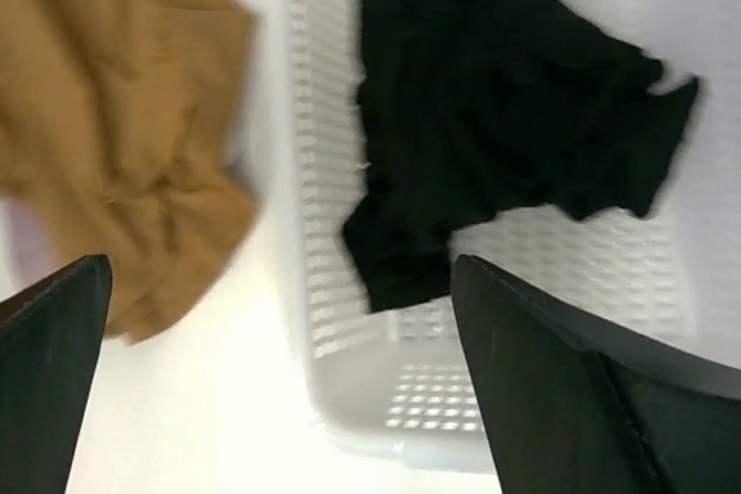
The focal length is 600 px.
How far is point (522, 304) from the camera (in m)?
0.11
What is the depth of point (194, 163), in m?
0.47
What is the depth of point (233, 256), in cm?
47.5
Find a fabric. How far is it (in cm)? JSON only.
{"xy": [500, 105], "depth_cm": 30.8}
